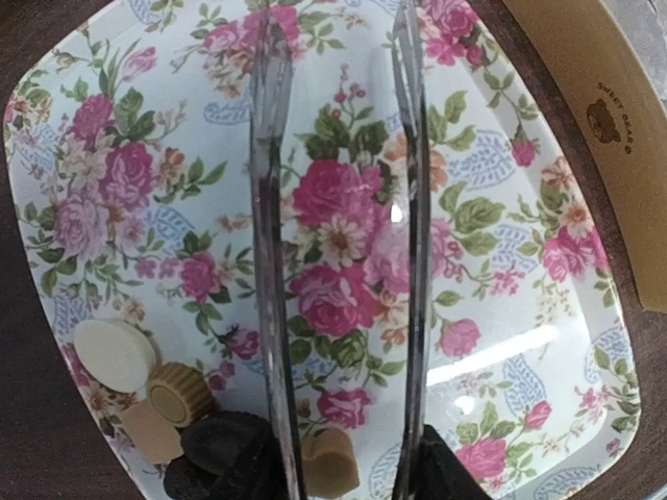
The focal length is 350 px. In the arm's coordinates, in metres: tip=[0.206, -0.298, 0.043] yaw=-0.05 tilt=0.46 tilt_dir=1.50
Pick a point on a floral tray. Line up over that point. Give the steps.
Floral tray: at (126, 125)
Going straight down, the gripper lands at: (345, 405)
Offset right in the picture ≈ -0.095 m
Offset up in the picture ≈ 0.111 m
Picture right, in the arm's axes = (cos(yaw), sin(yaw)) = (cos(-0.05), sin(-0.05)) = (0.999, -0.050)
Picture up, in the arm's axes = (-sin(yaw), cos(yaw)) = (0.050, 0.999)
Move = offset right × picture right + offset up × picture up = -0.095 × (0.999, -0.050) + 0.111 × (0.050, 0.999) = (-0.089, 0.116) m
Target = tip + move = (0.206, -0.298) + (-0.089, 0.116) = (0.117, -0.182) m
Length of the move = √((-0.089)² + 0.116²) = 0.146 m
Lined up already (within 0.02 m)? 0.146 ≥ 0.02, so no
